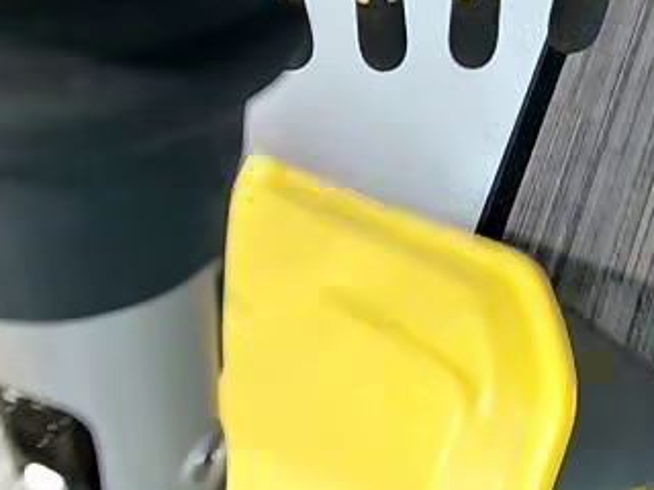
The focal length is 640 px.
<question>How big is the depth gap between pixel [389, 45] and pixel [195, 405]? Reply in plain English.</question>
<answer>Looks like 11.8cm.</answer>
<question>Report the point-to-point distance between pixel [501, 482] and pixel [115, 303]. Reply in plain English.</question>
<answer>approx 25.9cm</answer>
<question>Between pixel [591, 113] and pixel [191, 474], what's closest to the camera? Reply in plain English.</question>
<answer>Pixel [191, 474] is the nearer one.</answer>
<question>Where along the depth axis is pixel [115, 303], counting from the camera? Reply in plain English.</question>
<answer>I'd say 6.4cm.</answer>
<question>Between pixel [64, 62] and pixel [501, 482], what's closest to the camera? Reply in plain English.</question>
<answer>Pixel [64, 62] sits closer.</answer>
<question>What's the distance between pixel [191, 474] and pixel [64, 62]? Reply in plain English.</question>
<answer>approx 5.4cm</answer>
